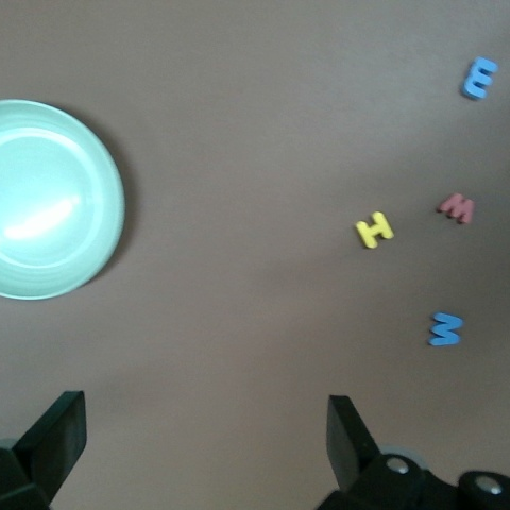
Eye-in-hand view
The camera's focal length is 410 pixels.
Could you tell me the side and height adjustment to line the gripper up with the sky blue plate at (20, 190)?
a) left: 21 cm, then down: 11 cm
b) right: 21 cm, then down: 11 cm
c) right: 21 cm, then up: 11 cm
d) left: 21 cm, then up: 11 cm
d
Along the gripper's forward direction, how far do the fingertips have left to the sky blue plate?
a) 59 cm
b) 28 cm
b
